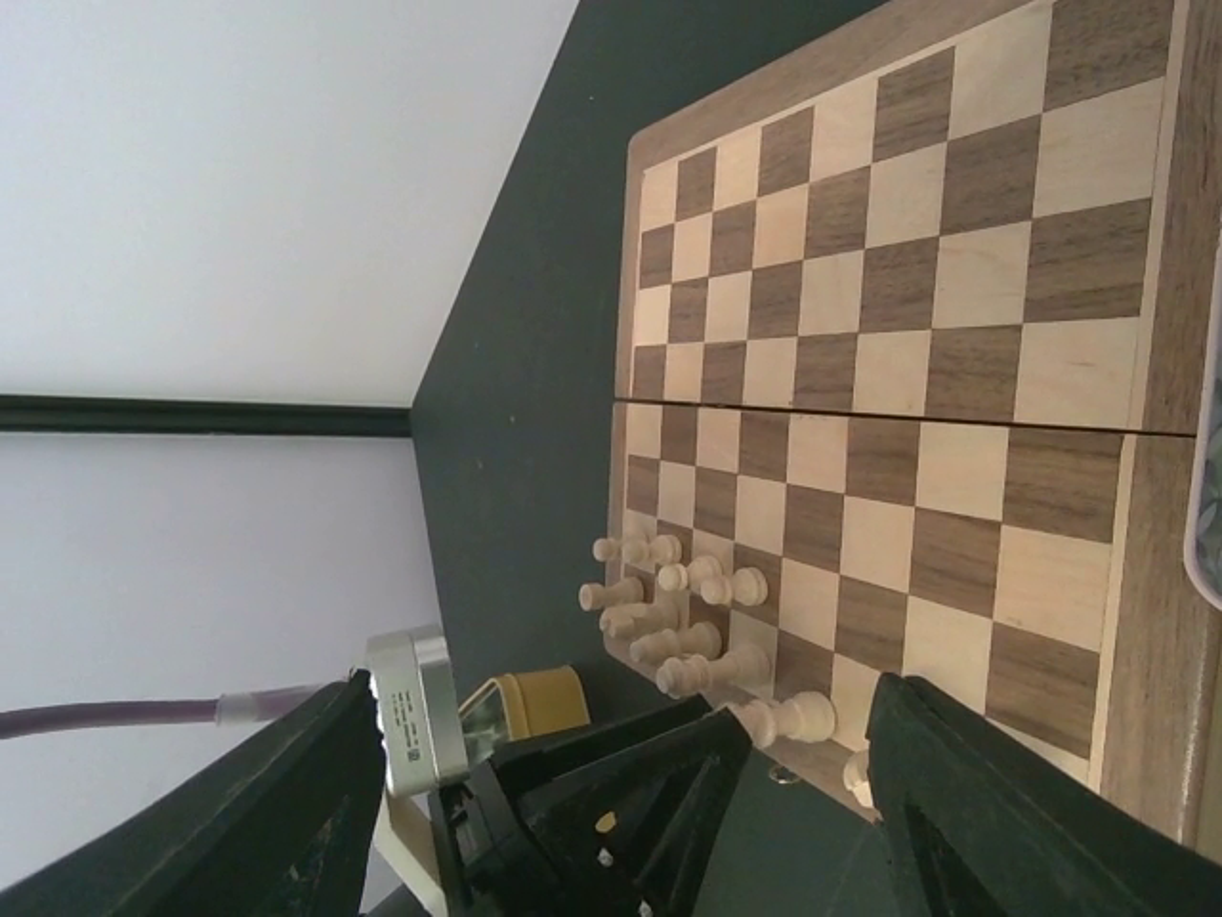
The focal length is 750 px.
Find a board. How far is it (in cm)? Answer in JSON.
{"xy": [927, 239], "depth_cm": 24.0}
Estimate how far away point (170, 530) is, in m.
0.785
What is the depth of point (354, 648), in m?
0.803
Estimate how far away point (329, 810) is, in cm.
8.0
